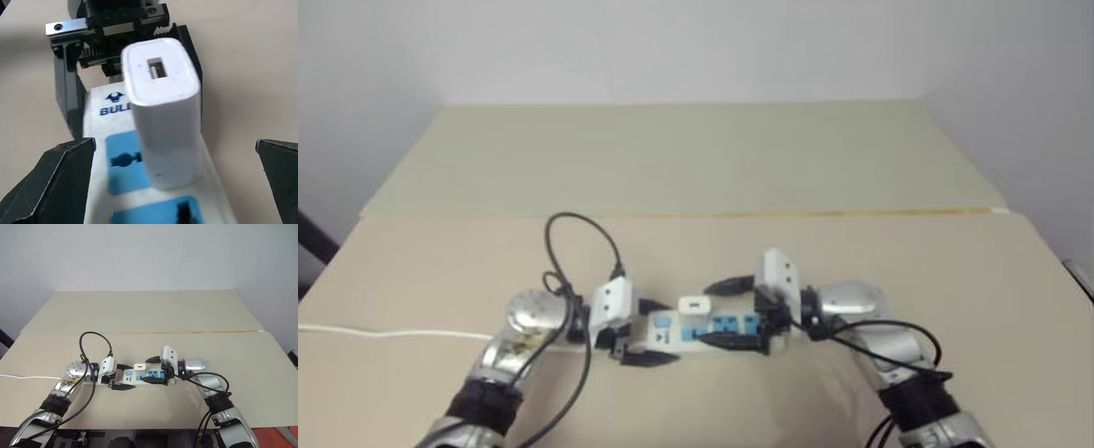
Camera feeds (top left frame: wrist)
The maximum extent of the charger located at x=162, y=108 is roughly 6.1 cm.
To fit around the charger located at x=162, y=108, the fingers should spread 2.3 cm.
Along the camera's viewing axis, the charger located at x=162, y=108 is 8.9 cm out.
